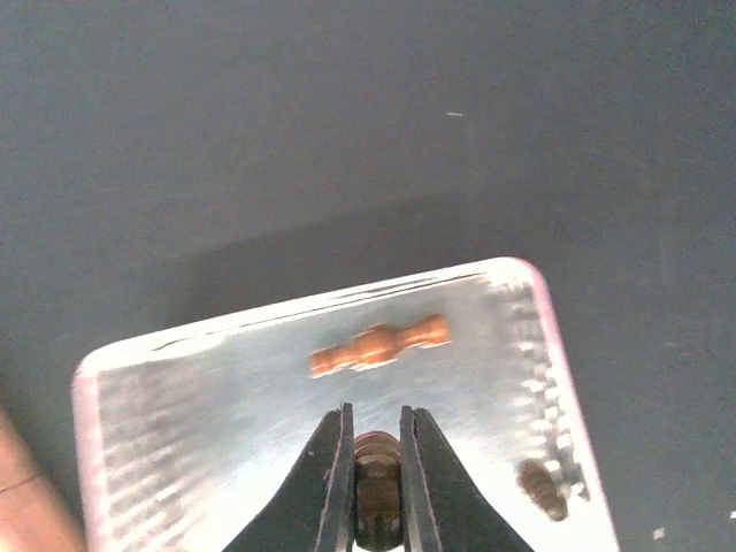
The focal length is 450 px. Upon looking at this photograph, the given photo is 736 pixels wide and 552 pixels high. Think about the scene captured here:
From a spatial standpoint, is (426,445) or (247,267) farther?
(247,267)

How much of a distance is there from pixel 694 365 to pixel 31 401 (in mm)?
308

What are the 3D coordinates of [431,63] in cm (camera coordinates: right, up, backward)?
(3.3, 10.3, -21.6)

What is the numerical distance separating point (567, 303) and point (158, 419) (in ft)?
0.630

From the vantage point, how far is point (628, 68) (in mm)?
204

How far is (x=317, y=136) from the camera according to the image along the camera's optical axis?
8.64 inches

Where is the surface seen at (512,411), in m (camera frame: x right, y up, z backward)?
(0.063, -0.057, -0.191)

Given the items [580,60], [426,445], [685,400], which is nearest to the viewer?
[426,445]

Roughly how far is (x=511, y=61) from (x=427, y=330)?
134mm

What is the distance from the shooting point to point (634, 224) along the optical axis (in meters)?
0.195

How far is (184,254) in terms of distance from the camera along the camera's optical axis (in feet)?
0.726

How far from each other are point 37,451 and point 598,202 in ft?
0.956

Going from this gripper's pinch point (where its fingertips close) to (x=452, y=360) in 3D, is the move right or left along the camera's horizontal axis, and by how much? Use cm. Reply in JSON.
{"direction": "right", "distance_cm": 3.6}

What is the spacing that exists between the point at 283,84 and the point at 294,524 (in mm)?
216

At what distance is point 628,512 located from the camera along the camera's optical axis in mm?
182

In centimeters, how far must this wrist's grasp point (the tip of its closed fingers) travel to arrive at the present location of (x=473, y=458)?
11.3

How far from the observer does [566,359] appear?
192 millimetres

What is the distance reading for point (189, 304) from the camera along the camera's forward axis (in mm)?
218

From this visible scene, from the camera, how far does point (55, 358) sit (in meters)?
0.224

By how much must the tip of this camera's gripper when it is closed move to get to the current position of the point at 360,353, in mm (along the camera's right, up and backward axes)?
(-4, 2, -91)

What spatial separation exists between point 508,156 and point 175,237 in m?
0.165

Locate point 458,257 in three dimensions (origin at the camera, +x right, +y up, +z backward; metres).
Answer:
(0.043, 0.009, -0.204)

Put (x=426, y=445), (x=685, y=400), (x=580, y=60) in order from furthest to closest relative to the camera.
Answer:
(x=580, y=60)
(x=685, y=400)
(x=426, y=445)

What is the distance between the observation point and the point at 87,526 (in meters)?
0.211

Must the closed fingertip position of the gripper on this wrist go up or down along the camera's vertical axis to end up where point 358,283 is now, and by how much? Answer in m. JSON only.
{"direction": "up", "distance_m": 0.030}

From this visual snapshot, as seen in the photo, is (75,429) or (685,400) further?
(75,429)

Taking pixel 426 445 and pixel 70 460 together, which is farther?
pixel 70 460
